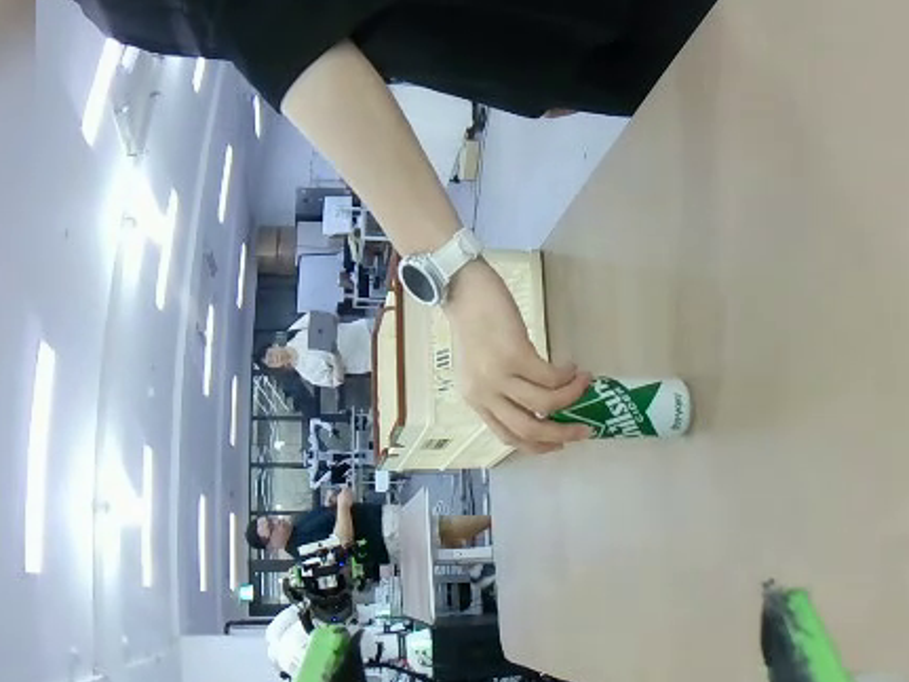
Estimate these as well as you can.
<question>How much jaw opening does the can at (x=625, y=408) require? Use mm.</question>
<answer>49 millimeters.</answer>
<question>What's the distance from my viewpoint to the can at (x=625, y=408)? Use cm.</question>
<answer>64 centimeters.</answer>
